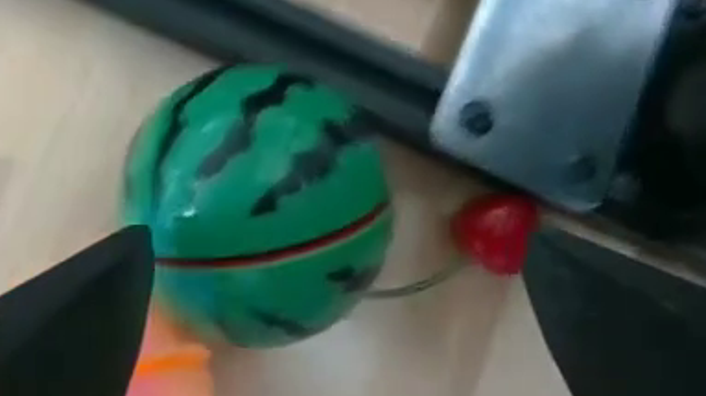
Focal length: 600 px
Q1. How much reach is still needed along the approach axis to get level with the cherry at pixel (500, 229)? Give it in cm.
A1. 4.6 cm.

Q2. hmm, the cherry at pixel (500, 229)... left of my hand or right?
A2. Right.

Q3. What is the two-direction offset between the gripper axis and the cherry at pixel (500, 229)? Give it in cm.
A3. Right 4.3 cm, down 2.1 cm.

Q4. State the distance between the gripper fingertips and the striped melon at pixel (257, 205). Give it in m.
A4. 0.020 m.

